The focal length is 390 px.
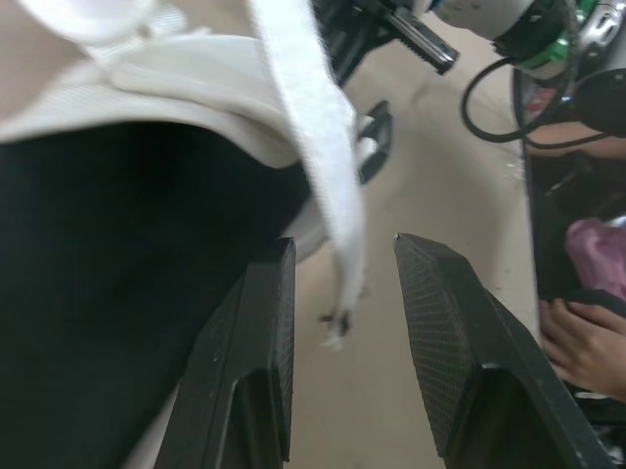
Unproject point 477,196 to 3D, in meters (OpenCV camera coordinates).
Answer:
(0.115, -0.025, 0.270)

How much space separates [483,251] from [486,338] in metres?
0.187

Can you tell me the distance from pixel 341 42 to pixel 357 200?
0.129 metres

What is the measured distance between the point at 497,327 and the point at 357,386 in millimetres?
79

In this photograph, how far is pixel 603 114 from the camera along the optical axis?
279 mm

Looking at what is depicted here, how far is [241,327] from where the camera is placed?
0.064 m

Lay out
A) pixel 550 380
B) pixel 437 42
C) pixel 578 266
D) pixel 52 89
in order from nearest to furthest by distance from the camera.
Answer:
pixel 550 380 < pixel 52 89 < pixel 437 42 < pixel 578 266

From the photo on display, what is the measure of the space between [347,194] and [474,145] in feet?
0.918

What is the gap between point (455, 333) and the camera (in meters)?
0.064

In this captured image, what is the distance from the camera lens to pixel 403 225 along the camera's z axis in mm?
206

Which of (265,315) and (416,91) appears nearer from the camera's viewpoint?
(265,315)

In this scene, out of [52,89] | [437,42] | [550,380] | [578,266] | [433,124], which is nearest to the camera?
[550,380]

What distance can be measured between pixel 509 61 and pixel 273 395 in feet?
1.047

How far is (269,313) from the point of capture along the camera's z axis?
6.6cm

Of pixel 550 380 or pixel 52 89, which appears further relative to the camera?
pixel 52 89

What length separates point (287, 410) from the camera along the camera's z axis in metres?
0.066

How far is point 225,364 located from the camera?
60 mm

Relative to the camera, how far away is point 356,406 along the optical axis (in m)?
0.127

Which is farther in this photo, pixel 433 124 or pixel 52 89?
pixel 433 124

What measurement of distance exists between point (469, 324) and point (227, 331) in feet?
0.131

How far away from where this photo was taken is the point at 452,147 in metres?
0.299

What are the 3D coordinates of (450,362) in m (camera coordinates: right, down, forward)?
(0.023, 0.022, 0.066)

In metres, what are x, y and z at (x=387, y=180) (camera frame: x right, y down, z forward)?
(0.043, -0.031, 0.225)
